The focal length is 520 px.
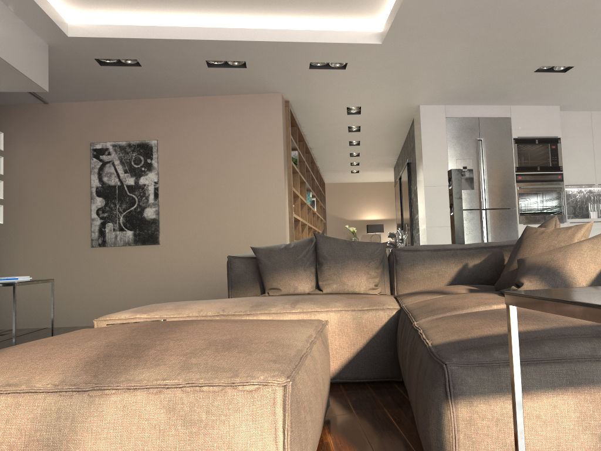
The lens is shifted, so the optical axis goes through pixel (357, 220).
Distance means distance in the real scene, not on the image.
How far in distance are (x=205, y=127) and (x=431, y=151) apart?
2727mm

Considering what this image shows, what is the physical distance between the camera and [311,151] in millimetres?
9041

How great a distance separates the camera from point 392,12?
4.12 m

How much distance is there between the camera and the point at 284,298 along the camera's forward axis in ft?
9.31

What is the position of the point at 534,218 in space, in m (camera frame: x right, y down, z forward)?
(2.28, -0.02, 6.63)

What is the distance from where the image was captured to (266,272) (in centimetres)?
314

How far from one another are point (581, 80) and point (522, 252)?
4114mm

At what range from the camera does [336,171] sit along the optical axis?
11339 mm

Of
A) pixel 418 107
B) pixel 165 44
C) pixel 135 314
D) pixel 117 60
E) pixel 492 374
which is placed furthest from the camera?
pixel 418 107

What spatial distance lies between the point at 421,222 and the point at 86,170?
4.04m

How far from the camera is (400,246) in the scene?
13.3ft

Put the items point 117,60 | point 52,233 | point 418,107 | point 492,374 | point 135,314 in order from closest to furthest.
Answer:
point 492,374 < point 135,314 < point 117,60 < point 52,233 < point 418,107

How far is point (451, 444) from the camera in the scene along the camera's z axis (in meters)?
1.22

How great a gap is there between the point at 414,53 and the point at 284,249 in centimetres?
258

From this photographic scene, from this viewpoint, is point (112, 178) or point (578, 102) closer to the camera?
point (112, 178)

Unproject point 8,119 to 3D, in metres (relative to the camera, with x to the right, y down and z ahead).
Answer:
(-3.93, -1.13, 5.81)

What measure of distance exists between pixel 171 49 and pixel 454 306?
144 inches

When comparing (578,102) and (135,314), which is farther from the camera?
(578,102)

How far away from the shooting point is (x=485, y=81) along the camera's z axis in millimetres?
5713

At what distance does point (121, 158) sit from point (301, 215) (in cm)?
284

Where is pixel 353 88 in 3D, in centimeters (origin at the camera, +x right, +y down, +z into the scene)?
(-5, -147, 575)

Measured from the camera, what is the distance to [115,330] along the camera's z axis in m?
1.59

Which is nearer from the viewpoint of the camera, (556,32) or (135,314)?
(135,314)
